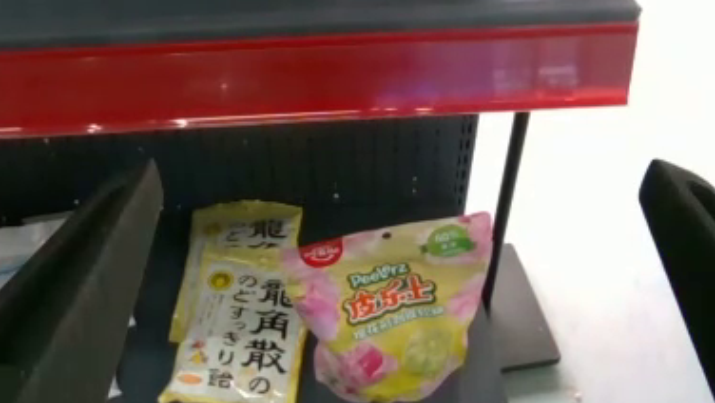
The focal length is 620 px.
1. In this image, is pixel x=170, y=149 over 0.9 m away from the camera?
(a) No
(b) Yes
a
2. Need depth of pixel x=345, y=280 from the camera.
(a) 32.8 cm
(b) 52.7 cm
b
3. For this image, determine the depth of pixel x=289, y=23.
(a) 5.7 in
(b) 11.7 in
b
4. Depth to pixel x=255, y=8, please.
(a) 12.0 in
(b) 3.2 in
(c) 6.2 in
a
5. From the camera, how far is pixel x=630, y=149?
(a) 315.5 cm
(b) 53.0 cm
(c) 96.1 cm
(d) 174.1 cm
d
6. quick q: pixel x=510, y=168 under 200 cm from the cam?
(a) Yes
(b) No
a
